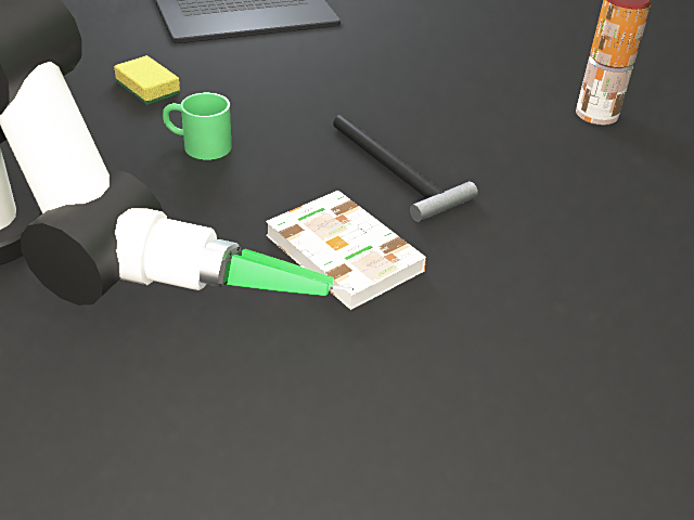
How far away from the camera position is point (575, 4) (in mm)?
1868

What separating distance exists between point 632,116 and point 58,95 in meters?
1.012

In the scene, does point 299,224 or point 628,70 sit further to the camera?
point 628,70

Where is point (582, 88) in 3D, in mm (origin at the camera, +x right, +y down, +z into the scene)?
(408, -297, 1454)

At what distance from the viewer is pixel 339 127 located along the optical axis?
4.568ft

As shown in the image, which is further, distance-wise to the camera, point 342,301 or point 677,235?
point 677,235

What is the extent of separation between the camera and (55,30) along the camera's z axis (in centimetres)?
91.7

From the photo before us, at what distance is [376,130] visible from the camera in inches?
55.87

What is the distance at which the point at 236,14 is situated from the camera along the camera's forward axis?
67.68 inches

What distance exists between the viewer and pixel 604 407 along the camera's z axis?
0.972 metres

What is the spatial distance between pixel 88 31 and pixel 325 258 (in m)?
0.849

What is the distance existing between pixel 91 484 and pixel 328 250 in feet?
1.414

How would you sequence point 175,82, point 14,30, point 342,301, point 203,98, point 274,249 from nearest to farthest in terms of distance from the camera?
1. point 14,30
2. point 342,301
3. point 274,249
4. point 203,98
5. point 175,82

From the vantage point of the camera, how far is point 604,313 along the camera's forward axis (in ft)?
3.592

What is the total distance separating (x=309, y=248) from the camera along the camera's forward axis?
44.46 inches

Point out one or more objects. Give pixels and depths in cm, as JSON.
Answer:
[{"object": "sponge", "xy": [146, 79], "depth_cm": 145.2}, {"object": "book", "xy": [346, 247], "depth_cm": 113.5}, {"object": "can", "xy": [619, 33], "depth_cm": 135.1}, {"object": "hammer", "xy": [409, 174], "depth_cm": 128.2}]

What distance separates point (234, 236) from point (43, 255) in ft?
1.058

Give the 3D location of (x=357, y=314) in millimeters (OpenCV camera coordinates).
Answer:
(13, 70, 1072)
